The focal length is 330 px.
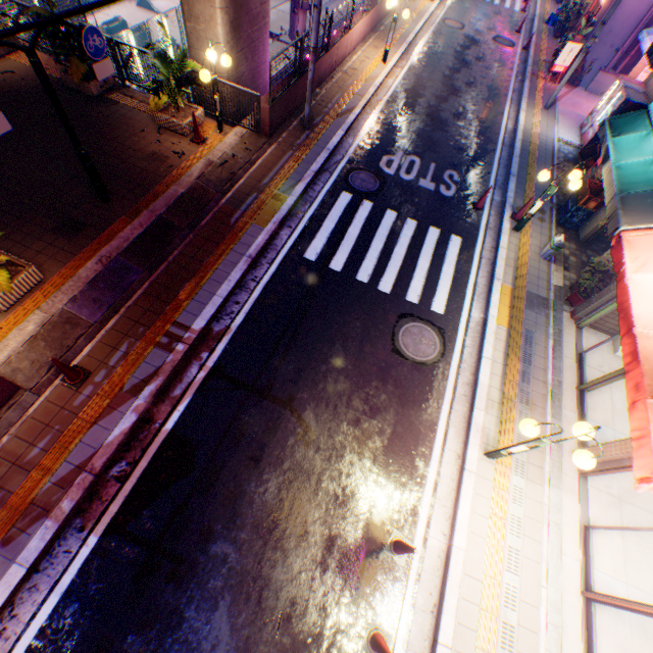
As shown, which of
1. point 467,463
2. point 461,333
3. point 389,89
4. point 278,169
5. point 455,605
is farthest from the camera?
point 389,89

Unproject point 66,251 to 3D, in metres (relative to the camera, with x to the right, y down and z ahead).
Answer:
(-5.93, -1.71, 7.46)

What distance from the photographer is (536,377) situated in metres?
7.93

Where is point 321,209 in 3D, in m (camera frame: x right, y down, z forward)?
(-0.14, -3.58, 10.01)

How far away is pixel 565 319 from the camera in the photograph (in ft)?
29.5

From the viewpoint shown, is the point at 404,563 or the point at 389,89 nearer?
the point at 404,563

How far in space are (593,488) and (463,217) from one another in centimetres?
814

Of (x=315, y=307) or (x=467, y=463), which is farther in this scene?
(x=315, y=307)

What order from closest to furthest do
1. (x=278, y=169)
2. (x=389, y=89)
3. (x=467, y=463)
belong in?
(x=467, y=463)
(x=278, y=169)
(x=389, y=89)

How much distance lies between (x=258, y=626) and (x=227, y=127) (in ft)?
41.8

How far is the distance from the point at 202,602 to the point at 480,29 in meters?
29.7

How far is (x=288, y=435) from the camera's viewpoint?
658cm

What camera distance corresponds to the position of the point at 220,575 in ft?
17.5

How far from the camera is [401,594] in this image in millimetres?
5574

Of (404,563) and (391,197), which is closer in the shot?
(404,563)

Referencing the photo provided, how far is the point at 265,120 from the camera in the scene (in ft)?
34.2

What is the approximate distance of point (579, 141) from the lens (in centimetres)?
1439

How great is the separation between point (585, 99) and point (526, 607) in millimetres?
22252

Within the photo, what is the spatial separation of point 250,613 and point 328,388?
3972mm

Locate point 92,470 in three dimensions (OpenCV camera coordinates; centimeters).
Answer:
(-401, 248, 560)

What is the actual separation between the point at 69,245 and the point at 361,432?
7.86 metres

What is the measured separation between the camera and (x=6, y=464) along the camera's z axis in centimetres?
546

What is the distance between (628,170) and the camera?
7.85m
